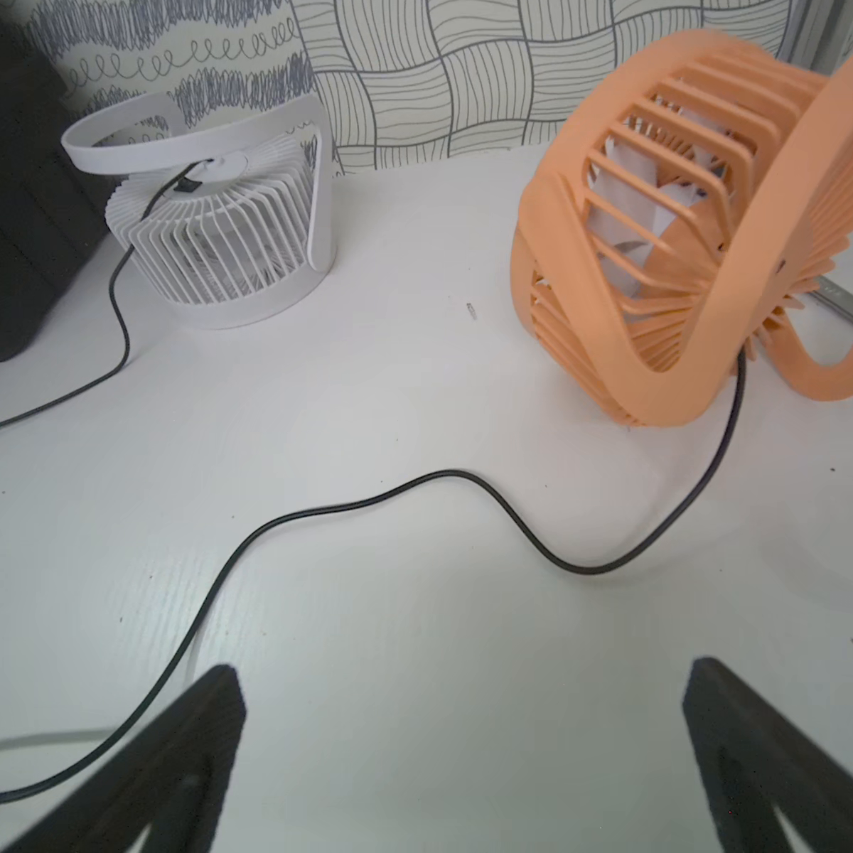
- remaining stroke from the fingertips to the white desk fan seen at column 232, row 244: 24.1 cm
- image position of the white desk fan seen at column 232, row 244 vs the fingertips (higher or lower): Higher
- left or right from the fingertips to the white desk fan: Left
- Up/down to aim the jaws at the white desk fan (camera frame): Up
